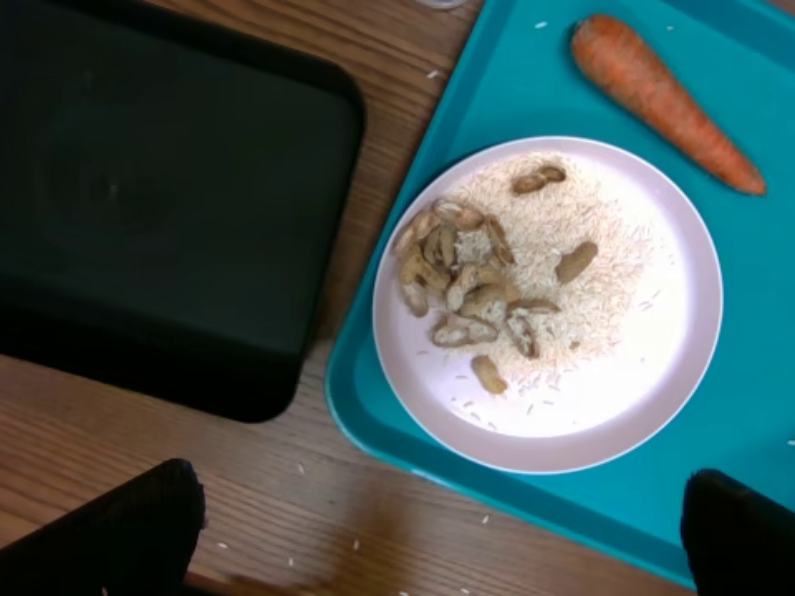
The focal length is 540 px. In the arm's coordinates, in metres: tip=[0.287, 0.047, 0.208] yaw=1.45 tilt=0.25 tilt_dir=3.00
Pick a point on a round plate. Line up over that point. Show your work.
Round plate: pixel (650, 388)
Where the gripper would land: (440, 288)
Offset right in the image ~ 0.121 m
Offset up in the image ~ -0.060 m
Image right, in the arm's axes = (cos(yaw), sin(yaw)) = (cos(1.45), sin(1.45)) = (0.121, 0.993)
Image up, in the arm's axes = (-sin(yaw), cos(yaw)) = (-0.993, 0.121)
Move = offset right * image right + offset up * image up = 0.121 * (0.121, 0.993) + (-0.060) * (-0.993, 0.121) = (0.074, 0.113) m
Goal = tip + move = (0.287, 0.047) + (0.074, 0.113) = (0.361, 0.160) m
Length of the move = sqrt(0.074**2 + 0.113**2) = 0.135 m
Already lined up (within 0.02 m)? 0.135 >= 0.02, so no
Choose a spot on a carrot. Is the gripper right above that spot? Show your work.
Carrot: pixel (616, 58)
Where the gripper would land: (440, 288)
Offset right in the image ~ 0.081 m
Offset up in the image ~ 0.113 m
Image right, in the arm's axes = (cos(yaw), sin(yaw)) = (cos(1.45), sin(1.45)) = (0.121, 0.993)
Image up, in the arm's axes = (-sin(yaw), cos(yaw)) = (-0.993, 0.121)
Move = offset right * image right + offset up * image up = 0.081 * (0.121, 0.993) + 0.113 * (-0.993, 0.121) = (-0.102, 0.094) m
Goal = tip + move = (0.287, 0.047) + (-0.102, 0.094) = (0.185, 0.141) m
Length of the move = sqrt((-0.102)**2 + 0.094**2) = 0.139 m
Lined up (within 0.02 m)? 0.139 >= 0.02, so no
